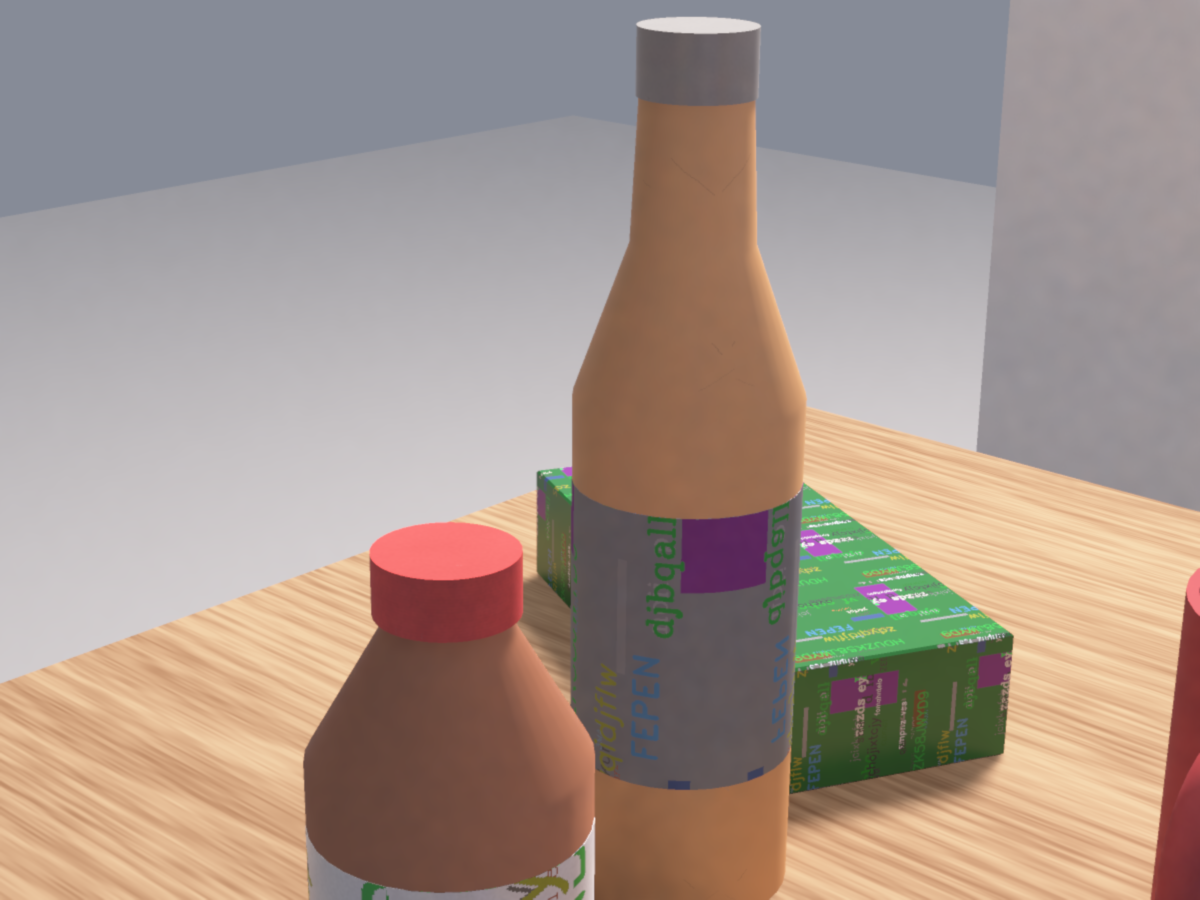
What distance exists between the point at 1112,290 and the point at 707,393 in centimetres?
61.6

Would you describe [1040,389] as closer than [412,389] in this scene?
Yes

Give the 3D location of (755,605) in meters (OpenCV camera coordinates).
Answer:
(0.039, 0.039, 0.509)

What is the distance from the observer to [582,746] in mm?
404

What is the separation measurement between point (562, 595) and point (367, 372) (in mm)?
3284

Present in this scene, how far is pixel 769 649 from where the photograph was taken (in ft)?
1.695

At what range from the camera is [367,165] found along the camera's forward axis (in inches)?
233.18

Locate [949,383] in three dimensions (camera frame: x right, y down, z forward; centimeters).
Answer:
(68.5, -13.0, 394.6)

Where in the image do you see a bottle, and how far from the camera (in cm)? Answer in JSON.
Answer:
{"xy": [689, 499], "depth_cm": 49.4}

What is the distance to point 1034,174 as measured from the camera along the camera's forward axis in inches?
41.96

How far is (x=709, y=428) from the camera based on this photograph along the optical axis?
1.601 feet

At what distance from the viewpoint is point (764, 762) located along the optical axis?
527 mm

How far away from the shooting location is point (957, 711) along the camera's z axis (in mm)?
612

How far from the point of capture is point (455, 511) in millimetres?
3264

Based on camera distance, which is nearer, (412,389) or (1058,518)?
(1058,518)

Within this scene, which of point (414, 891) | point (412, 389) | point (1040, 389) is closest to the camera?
point (414, 891)

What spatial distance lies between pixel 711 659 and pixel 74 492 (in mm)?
2960

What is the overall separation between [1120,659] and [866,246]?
173.07 inches
